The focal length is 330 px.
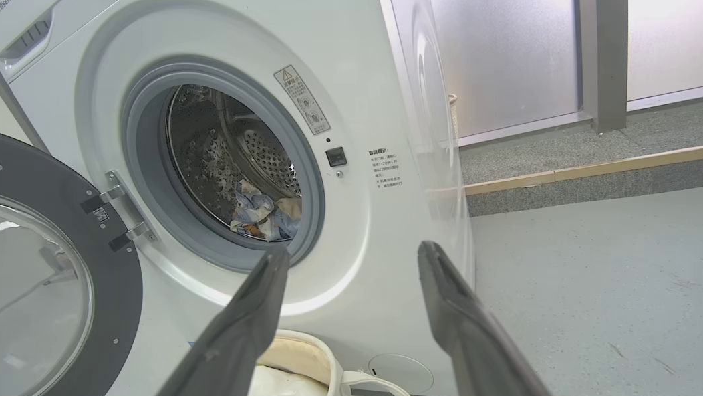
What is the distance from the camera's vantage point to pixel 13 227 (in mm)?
423

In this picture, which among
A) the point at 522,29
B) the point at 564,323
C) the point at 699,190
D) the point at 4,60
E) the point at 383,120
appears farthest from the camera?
the point at 522,29

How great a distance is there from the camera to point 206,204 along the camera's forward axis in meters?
0.632

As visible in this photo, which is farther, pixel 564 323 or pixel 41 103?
pixel 564 323

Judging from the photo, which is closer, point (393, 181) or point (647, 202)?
point (393, 181)

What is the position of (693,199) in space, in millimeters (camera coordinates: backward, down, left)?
(-829, 3, -908)

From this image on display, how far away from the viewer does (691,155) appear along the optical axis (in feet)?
2.756

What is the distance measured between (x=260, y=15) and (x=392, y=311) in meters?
0.413

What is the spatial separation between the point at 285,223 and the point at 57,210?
1.098ft

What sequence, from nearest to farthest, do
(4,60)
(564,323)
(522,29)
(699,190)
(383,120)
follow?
(383,120)
(4,60)
(564,323)
(699,190)
(522,29)

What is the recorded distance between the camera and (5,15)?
44.6 centimetres

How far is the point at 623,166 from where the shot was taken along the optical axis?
905mm

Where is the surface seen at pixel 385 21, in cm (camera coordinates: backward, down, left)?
(-31.1, -16.6, -3.2)

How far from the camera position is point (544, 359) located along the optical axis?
1.936 ft

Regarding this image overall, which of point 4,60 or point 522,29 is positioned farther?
point 522,29

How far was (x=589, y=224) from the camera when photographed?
883 mm

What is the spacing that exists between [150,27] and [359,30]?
27.1 centimetres

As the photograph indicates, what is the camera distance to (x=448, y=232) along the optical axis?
0.495 m

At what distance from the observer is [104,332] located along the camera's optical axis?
507 mm

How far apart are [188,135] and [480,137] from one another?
1.025 meters

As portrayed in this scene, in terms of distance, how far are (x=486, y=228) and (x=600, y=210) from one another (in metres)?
0.314

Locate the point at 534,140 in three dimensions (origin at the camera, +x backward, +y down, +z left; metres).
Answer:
(-1.184, -0.206, -0.663)

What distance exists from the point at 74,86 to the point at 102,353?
40.7 centimetres
